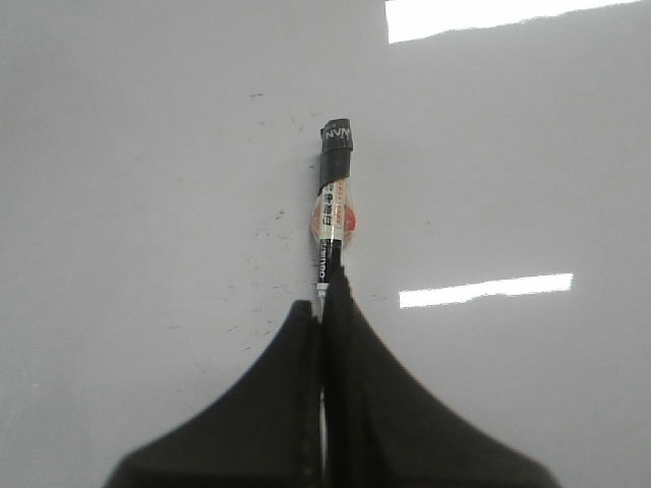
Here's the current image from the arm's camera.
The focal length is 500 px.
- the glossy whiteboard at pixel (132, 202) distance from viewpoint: 36 cm
